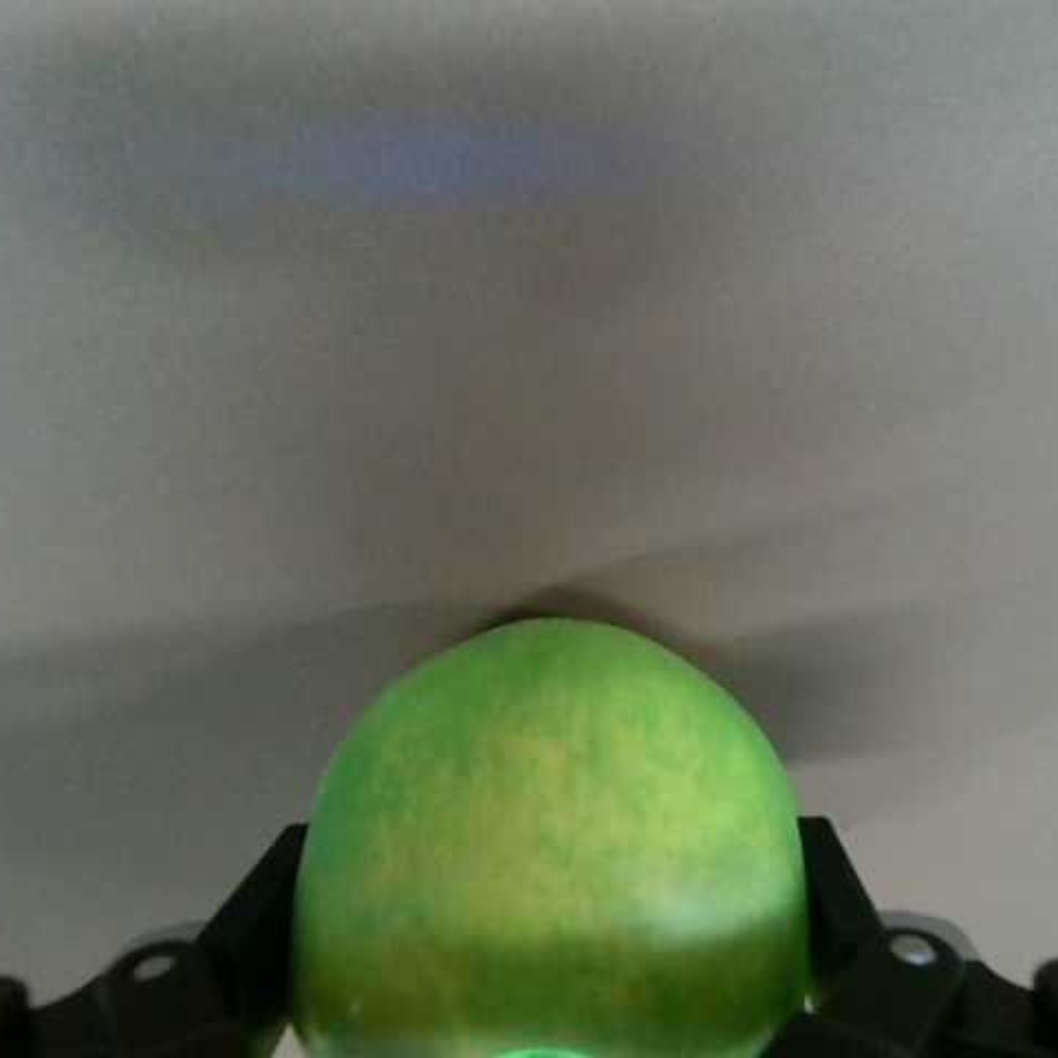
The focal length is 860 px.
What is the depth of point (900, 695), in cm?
16.9
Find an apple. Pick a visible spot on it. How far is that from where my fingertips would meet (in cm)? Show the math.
Where the fingertips would meet: pixel (559, 843), depth ≈ 16.4 cm
Apple: pixel (554, 849), depth ≈ 10.6 cm
Ahead = object depth - fingertip depth = 10.6 - 16.4 = -5.8 cm
Right of the fingertips ≈ 0.3 cm
Down from the fingertips ≈ -2.0 cm
Straight-line distance = √(ahead² + right² + down²) = √((-5.8)² + 0.3² + (-2.0)²) = 6.1 cm
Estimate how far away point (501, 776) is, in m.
0.111
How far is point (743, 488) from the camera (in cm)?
14.1
